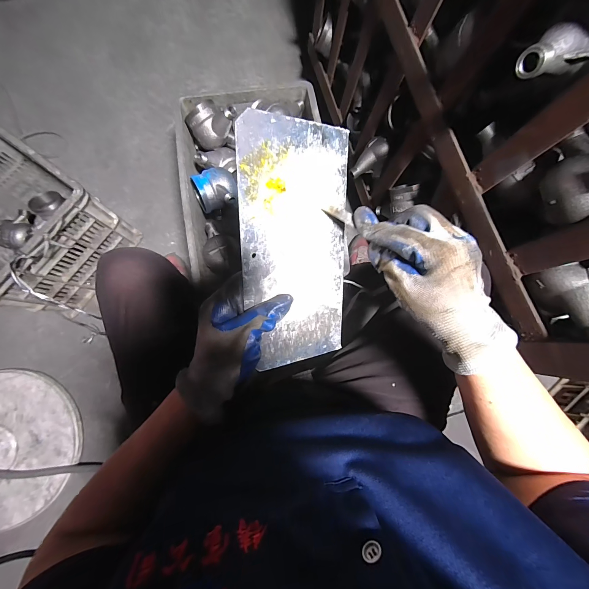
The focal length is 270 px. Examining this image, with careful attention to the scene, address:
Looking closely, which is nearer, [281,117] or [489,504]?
[489,504]

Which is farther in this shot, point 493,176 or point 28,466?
point 28,466

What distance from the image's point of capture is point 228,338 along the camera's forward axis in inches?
8.83

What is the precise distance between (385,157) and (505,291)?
38.7 centimetres

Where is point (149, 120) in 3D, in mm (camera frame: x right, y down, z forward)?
(-480, -574, 877)

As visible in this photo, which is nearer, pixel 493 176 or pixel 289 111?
pixel 493 176

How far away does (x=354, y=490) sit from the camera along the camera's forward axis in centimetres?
18.6

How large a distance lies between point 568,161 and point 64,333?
3.605 ft

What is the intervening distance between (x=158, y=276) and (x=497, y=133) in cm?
50.3

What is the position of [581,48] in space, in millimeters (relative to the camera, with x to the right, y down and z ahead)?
(264, -226, 243)

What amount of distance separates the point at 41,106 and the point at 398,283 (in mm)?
1212

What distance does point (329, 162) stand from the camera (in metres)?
0.26

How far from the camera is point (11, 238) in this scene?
0.68 metres

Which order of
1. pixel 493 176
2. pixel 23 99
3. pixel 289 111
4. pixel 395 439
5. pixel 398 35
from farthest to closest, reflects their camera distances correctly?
1. pixel 23 99
2. pixel 289 111
3. pixel 398 35
4. pixel 493 176
5. pixel 395 439

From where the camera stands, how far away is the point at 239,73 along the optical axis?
0.90 metres

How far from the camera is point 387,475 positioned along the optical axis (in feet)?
0.60

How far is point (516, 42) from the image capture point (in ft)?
1.00

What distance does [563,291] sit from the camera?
0.33m

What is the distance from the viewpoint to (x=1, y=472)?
0.64 m

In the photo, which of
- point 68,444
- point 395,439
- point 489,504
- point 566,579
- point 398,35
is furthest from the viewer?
point 68,444

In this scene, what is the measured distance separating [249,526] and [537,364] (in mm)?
424

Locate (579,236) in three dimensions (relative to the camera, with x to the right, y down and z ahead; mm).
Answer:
(313, -64, 292)

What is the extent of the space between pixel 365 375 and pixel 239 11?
1.24 meters
